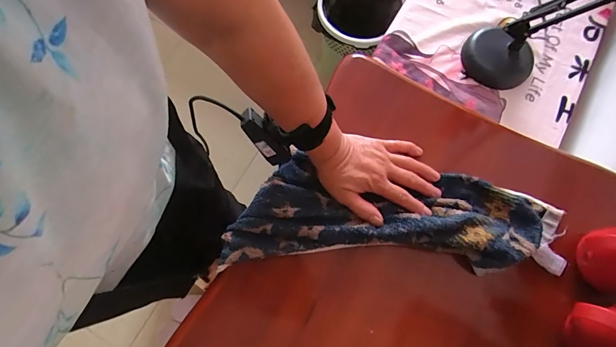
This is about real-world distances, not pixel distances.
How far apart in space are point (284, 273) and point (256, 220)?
11.5 centimetres

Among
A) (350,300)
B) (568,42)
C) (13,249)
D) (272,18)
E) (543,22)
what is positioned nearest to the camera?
(13,249)

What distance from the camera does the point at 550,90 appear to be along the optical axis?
0.690m

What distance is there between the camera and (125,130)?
181mm

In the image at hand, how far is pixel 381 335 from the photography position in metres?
0.440

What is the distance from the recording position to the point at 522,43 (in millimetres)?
678

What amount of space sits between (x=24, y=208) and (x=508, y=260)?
1.383ft

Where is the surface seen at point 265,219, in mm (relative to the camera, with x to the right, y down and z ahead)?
(-51, 54, 411)

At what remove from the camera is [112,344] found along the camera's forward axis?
3.164 ft

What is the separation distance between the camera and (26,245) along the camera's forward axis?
148mm

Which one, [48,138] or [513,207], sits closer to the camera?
[48,138]

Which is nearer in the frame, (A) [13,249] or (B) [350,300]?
(A) [13,249]

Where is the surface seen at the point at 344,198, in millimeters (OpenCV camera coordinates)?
(43, 29, 405)

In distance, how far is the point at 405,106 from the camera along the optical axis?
0.509 meters

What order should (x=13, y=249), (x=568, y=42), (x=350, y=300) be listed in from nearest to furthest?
(x=13, y=249) < (x=350, y=300) < (x=568, y=42)

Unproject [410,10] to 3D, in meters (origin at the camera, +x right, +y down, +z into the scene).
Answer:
(0.221, -0.350, 0.745)

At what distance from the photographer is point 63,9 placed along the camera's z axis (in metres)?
0.139

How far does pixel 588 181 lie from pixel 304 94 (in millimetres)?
395

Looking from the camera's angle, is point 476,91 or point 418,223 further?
point 476,91

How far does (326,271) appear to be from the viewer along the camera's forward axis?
0.474 m

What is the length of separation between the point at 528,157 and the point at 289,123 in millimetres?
339

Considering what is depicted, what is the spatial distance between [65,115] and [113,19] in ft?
0.157

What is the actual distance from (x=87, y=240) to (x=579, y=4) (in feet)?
2.406
